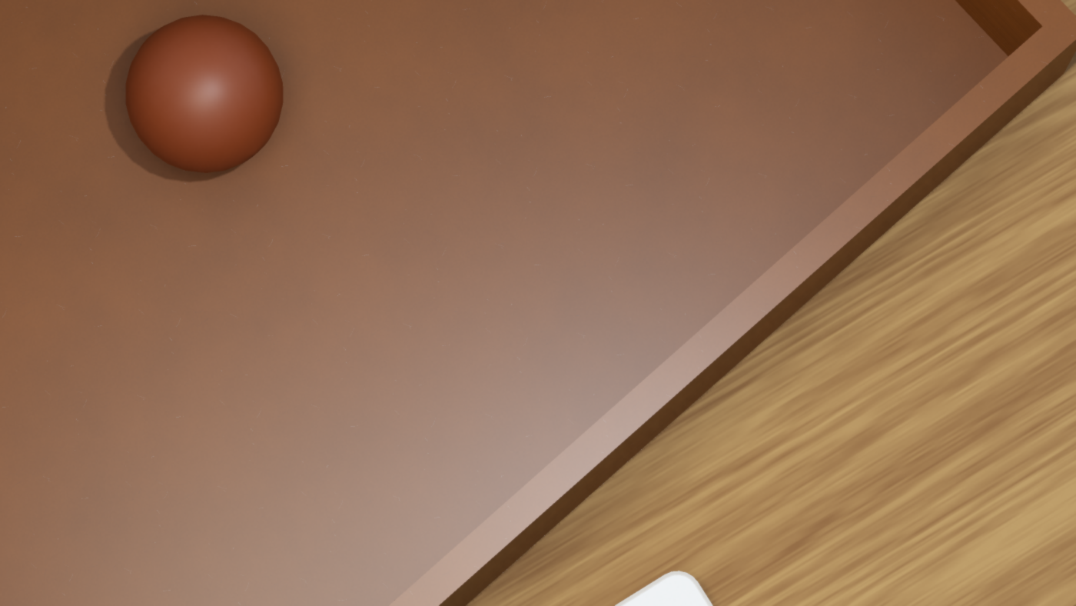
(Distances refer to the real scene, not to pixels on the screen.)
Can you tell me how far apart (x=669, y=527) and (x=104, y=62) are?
12.46 inches

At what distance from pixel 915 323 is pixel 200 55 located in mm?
326

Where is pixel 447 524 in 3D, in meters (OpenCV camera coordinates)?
(-0.038, 0.094, 1.674)

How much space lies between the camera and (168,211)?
1.700m

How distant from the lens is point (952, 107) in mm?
1636

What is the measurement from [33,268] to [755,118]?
1.041ft

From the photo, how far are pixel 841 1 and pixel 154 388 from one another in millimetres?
341

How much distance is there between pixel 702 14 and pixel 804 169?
81mm

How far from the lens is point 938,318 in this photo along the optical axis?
5.563 feet

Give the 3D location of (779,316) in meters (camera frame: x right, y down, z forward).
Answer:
(0.102, 0.006, 1.663)

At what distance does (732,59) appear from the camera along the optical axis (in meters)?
1.714

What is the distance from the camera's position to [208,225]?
1.699 meters

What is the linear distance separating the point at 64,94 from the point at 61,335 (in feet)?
0.348

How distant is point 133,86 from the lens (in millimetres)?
1658

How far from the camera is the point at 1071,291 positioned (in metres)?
1.698

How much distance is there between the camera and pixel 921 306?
1697 millimetres

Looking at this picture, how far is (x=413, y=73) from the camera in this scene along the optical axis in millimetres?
1712

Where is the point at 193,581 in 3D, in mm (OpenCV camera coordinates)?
(-145, 118, 1669)
